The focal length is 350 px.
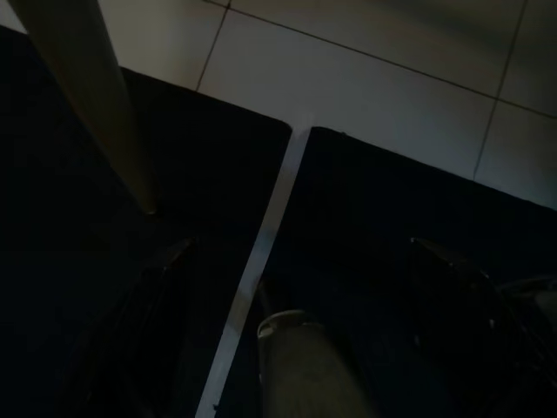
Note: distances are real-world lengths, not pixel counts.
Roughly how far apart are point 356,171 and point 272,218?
0.155 m

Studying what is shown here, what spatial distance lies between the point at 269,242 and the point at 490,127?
1.418 ft

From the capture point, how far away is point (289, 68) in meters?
0.578

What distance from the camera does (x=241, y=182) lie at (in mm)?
550

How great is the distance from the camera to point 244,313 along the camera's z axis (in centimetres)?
53.7

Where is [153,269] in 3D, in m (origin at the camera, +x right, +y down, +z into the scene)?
(-0.030, 0.014, 0.083)

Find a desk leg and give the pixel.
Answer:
(83,97)

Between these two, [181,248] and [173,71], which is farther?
[173,71]

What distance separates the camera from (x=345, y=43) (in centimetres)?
59.1

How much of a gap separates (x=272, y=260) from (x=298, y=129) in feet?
0.703

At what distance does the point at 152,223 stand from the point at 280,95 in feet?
0.942

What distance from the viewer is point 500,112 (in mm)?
608

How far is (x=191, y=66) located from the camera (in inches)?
22.29

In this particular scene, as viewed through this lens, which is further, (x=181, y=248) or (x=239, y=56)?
(x=239, y=56)

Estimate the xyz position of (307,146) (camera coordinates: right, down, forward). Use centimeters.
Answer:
(4.6, -10.1, 56.3)

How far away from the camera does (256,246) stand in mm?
545

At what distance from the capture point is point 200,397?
52.4cm
